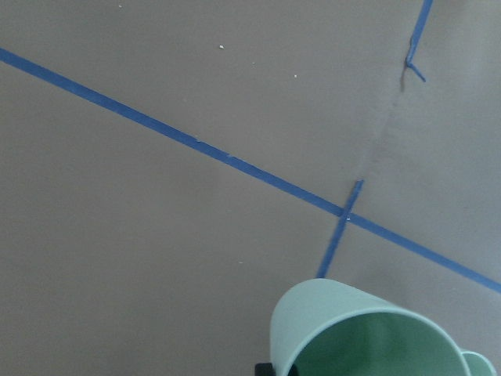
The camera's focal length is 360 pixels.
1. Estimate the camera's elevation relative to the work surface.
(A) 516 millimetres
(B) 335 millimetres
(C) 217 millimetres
(B)
